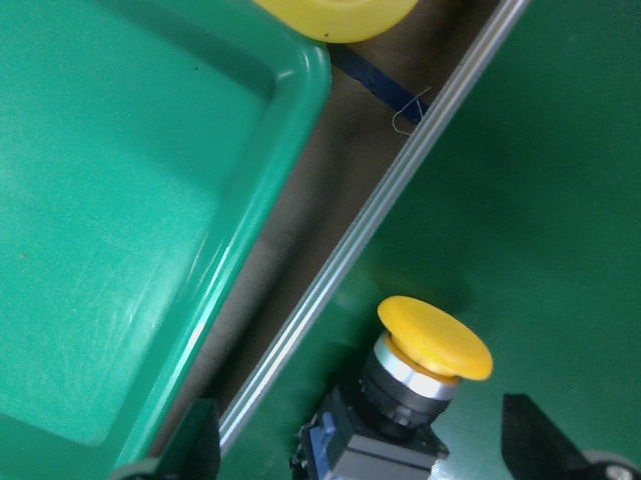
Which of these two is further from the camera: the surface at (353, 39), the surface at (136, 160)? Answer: The surface at (136, 160).
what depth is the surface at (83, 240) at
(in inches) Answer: Approx. 8.4in.
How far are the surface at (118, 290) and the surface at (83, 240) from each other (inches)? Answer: Approx. 1.1in.
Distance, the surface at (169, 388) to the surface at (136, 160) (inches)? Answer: Approx. 4.1in.
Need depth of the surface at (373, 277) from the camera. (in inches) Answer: Approx. 8.8in.
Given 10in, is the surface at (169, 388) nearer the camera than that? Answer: Yes.
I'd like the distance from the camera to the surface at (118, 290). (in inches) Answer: Approx. 8.7in.
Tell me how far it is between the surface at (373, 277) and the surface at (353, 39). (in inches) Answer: Approx. 4.2in.
